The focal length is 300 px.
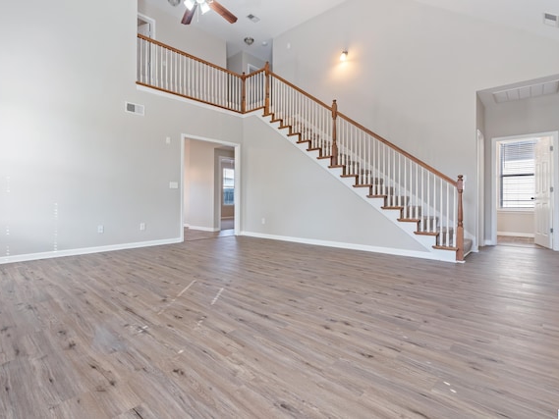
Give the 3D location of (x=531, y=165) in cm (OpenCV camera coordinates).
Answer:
(633, -111, 773)

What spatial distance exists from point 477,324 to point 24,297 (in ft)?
12.3

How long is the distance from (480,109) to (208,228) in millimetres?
6807

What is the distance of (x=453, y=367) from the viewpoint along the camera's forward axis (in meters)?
1.62

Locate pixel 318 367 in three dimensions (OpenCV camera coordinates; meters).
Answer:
(0.21, 0.84, 1.60)

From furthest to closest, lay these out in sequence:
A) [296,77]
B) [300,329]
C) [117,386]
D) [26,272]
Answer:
[296,77] > [26,272] > [300,329] > [117,386]

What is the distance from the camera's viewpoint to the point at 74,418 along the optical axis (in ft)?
3.87

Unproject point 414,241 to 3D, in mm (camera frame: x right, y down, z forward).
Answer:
(2079, 502, 4702)

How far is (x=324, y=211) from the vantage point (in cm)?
570

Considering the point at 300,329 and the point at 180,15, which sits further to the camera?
the point at 180,15

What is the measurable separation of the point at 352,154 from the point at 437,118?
156cm

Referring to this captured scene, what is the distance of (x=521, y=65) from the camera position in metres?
4.67

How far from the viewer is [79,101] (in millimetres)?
4613

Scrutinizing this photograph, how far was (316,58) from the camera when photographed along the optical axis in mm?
7082

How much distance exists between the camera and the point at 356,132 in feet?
18.9

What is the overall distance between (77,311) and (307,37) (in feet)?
24.3

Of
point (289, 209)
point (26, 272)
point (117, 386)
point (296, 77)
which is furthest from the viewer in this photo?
point (296, 77)

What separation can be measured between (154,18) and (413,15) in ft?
17.9

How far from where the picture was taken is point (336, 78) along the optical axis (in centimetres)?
669

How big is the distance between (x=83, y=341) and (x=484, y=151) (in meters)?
7.12

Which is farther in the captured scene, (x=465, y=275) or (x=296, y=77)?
(x=296, y=77)

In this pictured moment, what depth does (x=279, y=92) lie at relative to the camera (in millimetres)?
6559

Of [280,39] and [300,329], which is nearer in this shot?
[300,329]
